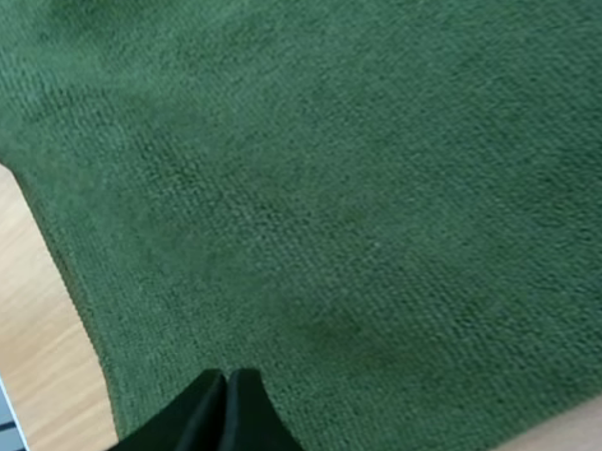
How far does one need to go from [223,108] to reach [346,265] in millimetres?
70

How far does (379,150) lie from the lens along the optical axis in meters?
0.154

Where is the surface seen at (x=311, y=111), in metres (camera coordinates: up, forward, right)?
(0.037, 0.162, 0.003)

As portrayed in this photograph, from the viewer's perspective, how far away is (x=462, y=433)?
5.27 inches

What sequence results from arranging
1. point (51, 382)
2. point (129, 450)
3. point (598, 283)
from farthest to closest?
point (51, 382) > point (598, 283) > point (129, 450)

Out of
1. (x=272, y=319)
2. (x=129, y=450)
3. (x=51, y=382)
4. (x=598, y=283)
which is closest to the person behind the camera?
(x=129, y=450)

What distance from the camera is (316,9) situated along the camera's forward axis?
0.166m

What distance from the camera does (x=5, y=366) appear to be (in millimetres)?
191

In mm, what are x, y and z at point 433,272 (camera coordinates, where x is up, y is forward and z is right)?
(-13, 141, 37)

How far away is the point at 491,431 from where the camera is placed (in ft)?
0.431

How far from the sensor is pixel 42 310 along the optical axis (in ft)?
0.617

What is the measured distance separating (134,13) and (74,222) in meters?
0.078

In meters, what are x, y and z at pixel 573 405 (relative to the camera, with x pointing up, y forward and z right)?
(-0.047, 0.126, 0.070)

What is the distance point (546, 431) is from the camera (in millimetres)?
132

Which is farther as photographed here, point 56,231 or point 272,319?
point 56,231

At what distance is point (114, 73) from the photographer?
0.164 meters

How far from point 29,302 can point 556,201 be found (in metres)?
0.189

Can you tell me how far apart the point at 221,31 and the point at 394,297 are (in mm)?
108

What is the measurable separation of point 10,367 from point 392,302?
15.4 cm

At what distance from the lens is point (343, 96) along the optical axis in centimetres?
16.0

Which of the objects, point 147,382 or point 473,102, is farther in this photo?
point 147,382

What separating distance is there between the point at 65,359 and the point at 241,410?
0.124 m
